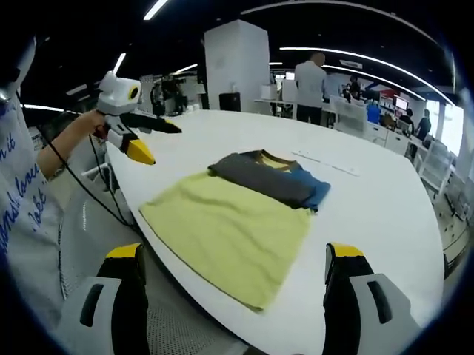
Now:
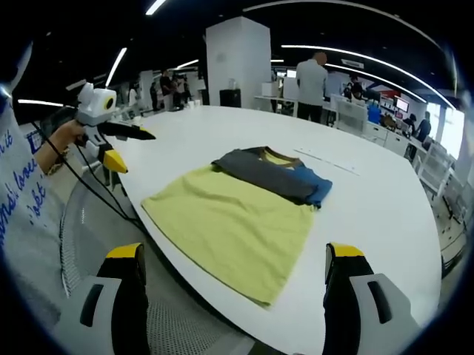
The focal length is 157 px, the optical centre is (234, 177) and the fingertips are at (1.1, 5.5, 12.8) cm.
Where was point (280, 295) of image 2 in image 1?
[274, 300]
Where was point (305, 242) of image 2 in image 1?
[301, 246]
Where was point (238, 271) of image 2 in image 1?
[232, 276]
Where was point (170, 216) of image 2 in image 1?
[167, 221]
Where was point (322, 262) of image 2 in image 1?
[322, 262]
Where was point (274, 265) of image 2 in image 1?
[268, 270]
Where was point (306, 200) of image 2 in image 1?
[303, 203]
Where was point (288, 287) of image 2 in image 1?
[282, 291]
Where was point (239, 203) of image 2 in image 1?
[235, 208]
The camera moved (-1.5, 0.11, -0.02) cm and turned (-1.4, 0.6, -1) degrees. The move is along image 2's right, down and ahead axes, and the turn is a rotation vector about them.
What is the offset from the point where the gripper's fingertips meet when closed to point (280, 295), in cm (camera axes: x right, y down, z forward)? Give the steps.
Same point in image 1: (274, 300)
Lens distortion: too large to triangulate
Estimated depth ≈ 18.1 cm
Right of the camera ≈ 6.9 cm
Down from the camera ≈ 18.0 cm
From the fingertips = (right, down, depth) − fingertips = (6.9, 18.0, 18.1) − (1.1, 5.5, 12.8) = (5.8, 12.5, 5.3) cm
Between the fingers? no
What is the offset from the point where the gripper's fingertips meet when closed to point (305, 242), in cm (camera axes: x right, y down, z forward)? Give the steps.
Same point in image 1: (301, 246)
Lens distortion: too large to triangulate
Estimated depth ≈ 26.0 cm
Right of the camera ≈ 13.6 cm
Down from the camera ≈ 12.3 cm
From the fingertips = (right, down, depth) − fingertips = (13.6, 12.3, 26.0) − (1.1, 5.5, 12.8) = (12.5, 6.8, 13.2) cm
Between the fingers? no
